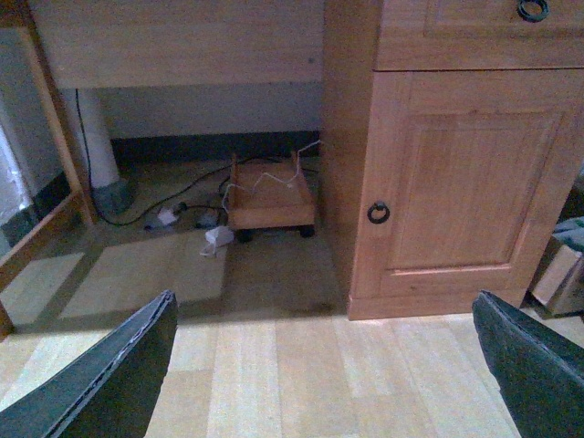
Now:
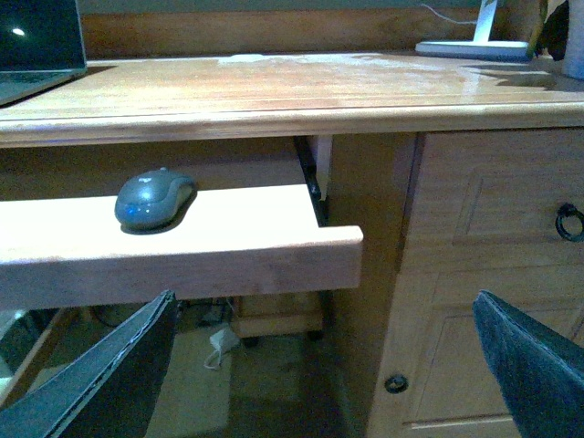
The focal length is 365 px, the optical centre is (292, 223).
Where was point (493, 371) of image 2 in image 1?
on the gripper
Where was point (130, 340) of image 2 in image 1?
on the gripper
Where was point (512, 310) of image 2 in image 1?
on the gripper
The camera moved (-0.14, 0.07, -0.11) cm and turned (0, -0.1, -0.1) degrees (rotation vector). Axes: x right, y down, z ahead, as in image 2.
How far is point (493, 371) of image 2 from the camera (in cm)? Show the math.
Same point in image 1: it moves with the camera, so can't triangulate
Depth by eye ~ 9.3 cm
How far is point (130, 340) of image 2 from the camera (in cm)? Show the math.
Same point in image 1: it moves with the camera, so can't triangulate
Depth by eye ~ 7.8 cm
